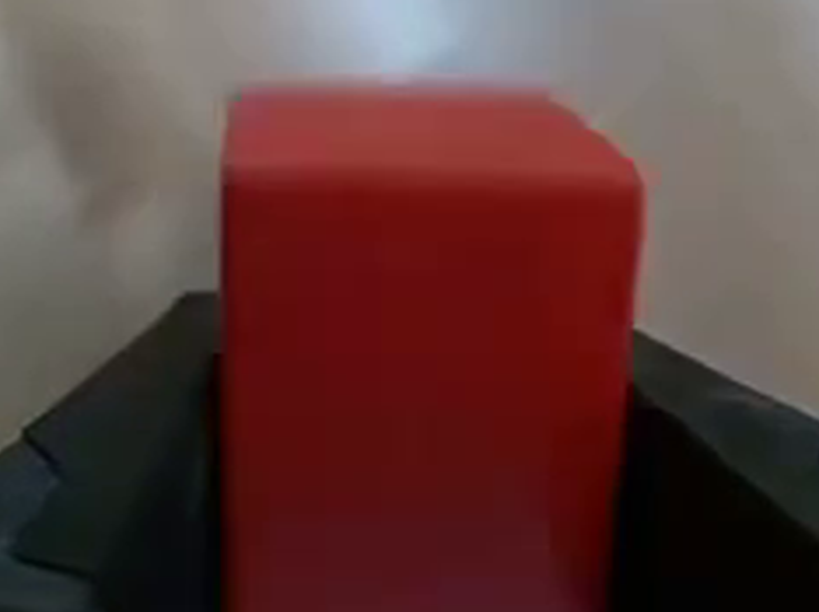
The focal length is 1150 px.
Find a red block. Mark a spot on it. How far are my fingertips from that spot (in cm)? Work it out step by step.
Where the fingertips would meet: at (395, 347), depth ≈ 10.9 cm
Red block: at (428, 208), depth ≈ 7.9 cm
Forward = object depth − fingertip depth = 7.9 − 10.9 = -3.0 cm
Right of the fingertips ≈ -0.1 cm
Down from the fingertips ≈ -1.5 cm
Straight-line distance = √(forward² + right² + down²) = √((-3.0)² + (-0.1)² + (-1.5)²) = 3.4 cm
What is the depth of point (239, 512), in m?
0.08
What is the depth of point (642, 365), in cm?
8.9
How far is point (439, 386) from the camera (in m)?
0.08
